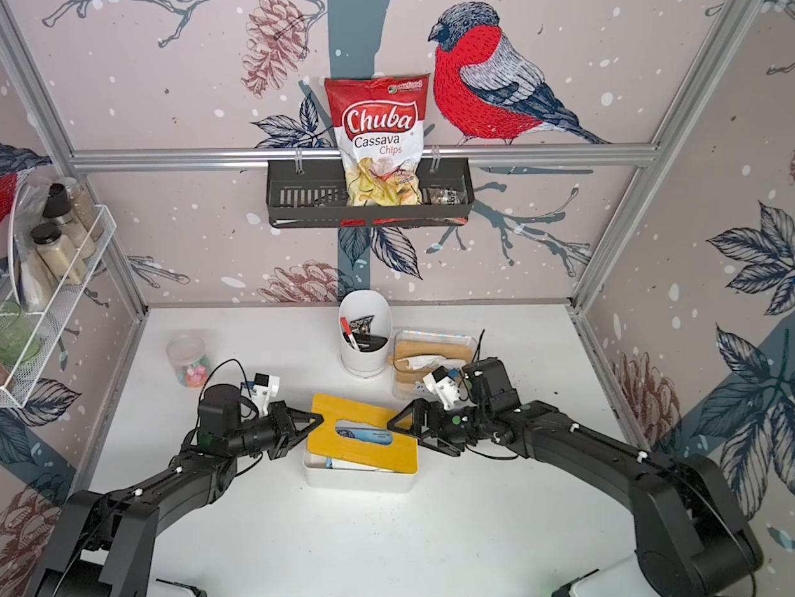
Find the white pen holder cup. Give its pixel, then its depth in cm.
(365, 316), 105.3 cm
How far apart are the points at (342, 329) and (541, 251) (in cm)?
58.1
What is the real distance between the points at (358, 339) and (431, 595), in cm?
51.6
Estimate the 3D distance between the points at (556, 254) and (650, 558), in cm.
89.9
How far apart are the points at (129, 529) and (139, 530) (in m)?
0.010
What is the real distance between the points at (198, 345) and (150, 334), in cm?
24.4
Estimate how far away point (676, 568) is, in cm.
44.5
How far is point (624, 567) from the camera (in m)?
0.539
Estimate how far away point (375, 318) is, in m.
1.060
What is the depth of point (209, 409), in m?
0.688
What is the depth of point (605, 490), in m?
0.536
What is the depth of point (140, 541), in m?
0.448
